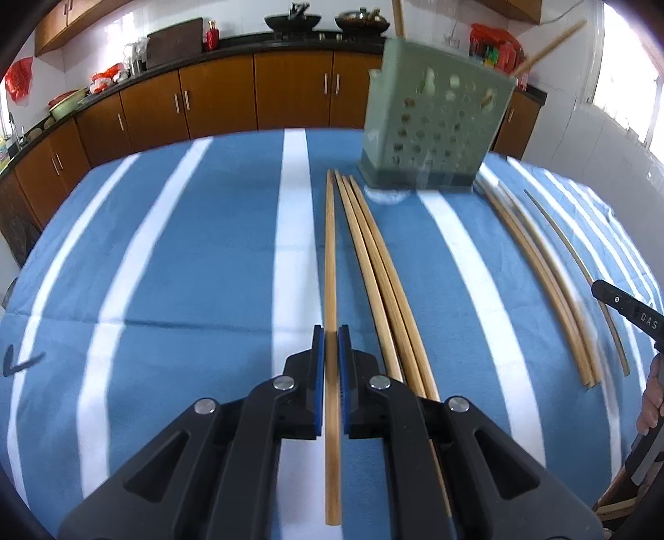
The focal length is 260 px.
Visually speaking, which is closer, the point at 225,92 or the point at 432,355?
the point at 432,355

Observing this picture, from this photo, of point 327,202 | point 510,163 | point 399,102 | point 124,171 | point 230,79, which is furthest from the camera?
point 230,79

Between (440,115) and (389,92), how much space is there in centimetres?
5.1

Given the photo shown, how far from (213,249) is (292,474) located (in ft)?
0.504

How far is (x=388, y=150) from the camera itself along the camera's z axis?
0.201 meters

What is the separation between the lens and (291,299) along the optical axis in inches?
5.91

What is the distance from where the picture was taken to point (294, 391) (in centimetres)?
7.4

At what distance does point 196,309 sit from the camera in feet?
0.458

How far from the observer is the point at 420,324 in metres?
0.144

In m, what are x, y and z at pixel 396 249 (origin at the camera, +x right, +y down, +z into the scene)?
(0.048, -0.016, 0.182)

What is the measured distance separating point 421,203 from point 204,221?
193mm

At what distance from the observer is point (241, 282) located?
15.5 centimetres

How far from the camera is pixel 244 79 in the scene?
0.918m

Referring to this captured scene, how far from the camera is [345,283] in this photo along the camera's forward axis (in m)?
0.160

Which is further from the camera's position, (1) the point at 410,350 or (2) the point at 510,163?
(2) the point at 510,163

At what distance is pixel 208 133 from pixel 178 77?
0.375 meters

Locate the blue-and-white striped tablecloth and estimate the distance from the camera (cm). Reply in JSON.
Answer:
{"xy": [187, 249], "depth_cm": 16.9}

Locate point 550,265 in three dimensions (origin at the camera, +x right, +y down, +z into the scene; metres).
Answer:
(0.222, -0.006, 0.187)

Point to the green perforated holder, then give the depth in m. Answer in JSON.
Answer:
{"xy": [435, 124], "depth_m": 0.181}
